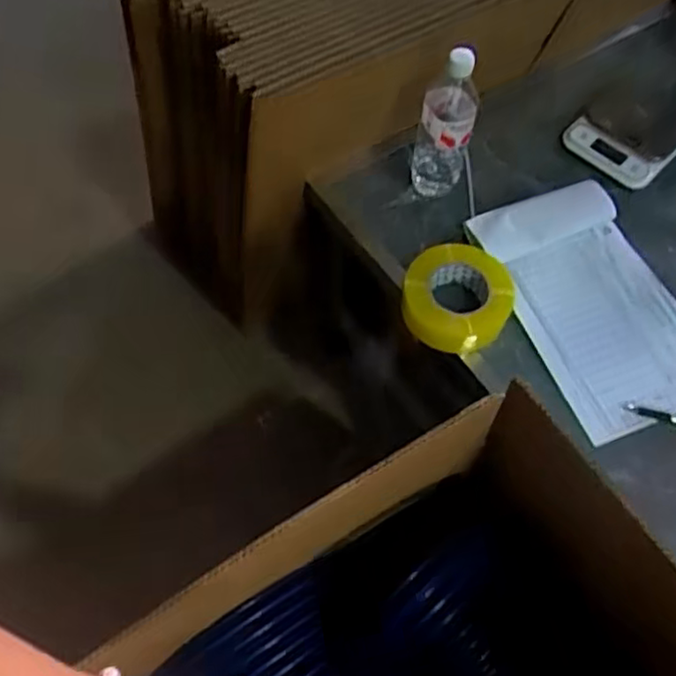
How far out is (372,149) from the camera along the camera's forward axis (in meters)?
1.046

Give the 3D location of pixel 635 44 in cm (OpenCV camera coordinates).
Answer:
(50.8, -50.1, 119.6)

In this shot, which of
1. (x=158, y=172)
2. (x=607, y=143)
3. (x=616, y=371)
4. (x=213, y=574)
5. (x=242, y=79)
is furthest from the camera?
(x=158, y=172)

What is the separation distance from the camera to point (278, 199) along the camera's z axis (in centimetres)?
110.4

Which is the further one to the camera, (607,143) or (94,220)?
(94,220)

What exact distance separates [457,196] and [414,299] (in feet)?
0.741

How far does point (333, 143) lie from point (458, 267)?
9.99 inches

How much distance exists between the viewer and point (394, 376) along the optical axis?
1.209 meters

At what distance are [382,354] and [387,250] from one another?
21.1 centimetres

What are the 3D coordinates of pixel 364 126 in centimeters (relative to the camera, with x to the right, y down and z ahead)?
(3.6, -29.0, 96.1)

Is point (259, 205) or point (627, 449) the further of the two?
point (259, 205)

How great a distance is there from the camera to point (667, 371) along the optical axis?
2.913 ft

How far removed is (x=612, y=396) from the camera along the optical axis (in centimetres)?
87.7

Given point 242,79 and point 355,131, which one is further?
point 355,131

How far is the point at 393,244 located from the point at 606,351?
13.53 inches

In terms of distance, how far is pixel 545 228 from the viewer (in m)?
0.970

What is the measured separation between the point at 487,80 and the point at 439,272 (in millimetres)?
364

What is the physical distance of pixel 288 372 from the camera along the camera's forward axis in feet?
4.430

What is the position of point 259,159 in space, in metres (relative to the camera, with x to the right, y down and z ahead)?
(-0.113, -0.258, 1.012)

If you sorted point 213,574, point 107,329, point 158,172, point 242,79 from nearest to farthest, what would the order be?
1. point 213,574
2. point 242,79
3. point 158,172
4. point 107,329

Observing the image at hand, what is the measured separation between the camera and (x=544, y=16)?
100.7 centimetres

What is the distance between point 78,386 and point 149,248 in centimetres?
37.2

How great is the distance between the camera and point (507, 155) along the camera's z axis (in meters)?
1.086
